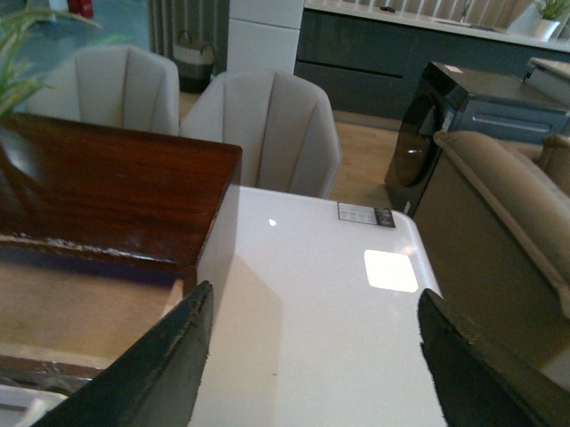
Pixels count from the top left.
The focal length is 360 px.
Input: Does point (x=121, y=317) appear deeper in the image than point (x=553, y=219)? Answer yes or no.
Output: no
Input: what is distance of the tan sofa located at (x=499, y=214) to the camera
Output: The depth is 117.9 cm.
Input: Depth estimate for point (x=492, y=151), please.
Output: It's 138.2 cm away.
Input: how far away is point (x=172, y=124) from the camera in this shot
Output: Close to 110.9 cm.
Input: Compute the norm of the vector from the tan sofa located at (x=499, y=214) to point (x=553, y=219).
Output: Somewhere around 17.1 cm.
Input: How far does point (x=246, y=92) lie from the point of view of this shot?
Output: 112.3 cm.
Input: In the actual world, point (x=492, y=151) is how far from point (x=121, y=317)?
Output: 146.2 cm
